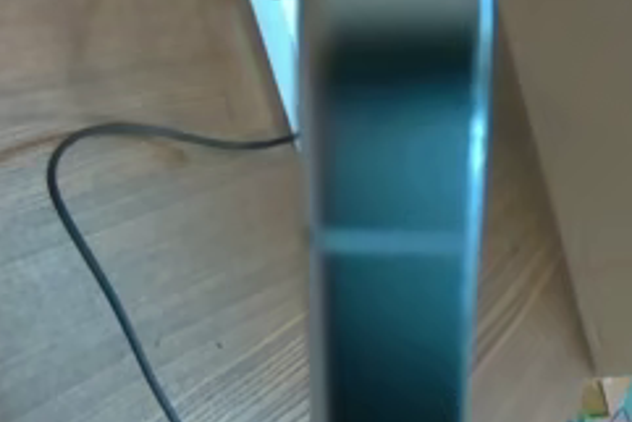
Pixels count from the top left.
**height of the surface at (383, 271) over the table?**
Approximately 314mm.

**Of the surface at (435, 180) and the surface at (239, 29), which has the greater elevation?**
The surface at (435, 180).

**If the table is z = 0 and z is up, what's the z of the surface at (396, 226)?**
Approximately 316mm.

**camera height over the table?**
Approximately 341mm.

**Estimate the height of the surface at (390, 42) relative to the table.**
Approximately 319mm.

